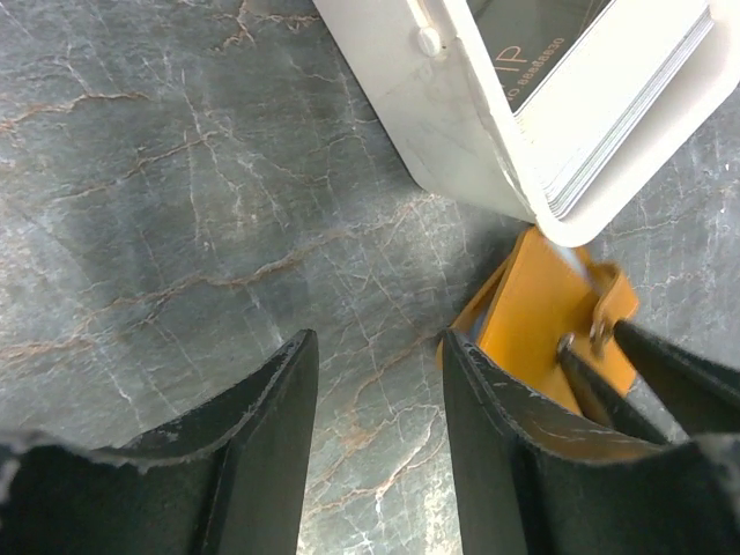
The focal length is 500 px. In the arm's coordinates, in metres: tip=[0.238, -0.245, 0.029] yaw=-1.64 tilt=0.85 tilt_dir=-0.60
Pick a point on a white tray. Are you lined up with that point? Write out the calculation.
White tray: pixel (408, 41)
Where the gripper would land if lowered vertically: (346, 324)
Error right in the image ≈ -0.002 m
Error up in the image ≈ 0.079 m
Image right, in the arm's axes = (cos(yaw), sin(yaw)) = (cos(-1.64), sin(-1.64)) = (-0.069, -0.998)
Image up, in the arm's axes = (-sin(yaw), cos(yaw)) = (0.998, -0.069)
Move = error right * image right + error up * image up = -0.002 * (-0.069, -0.998) + 0.079 * (0.998, -0.069) = (0.079, -0.003) m
New position = tip + move = (0.238, -0.245) + (0.079, -0.003) = (0.317, -0.248) m
Distance to move = sqrt(0.079^2 + (-0.003)^2) = 0.079 m
Lined up (within 0.02 m)? 0.079 >= 0.02, so no
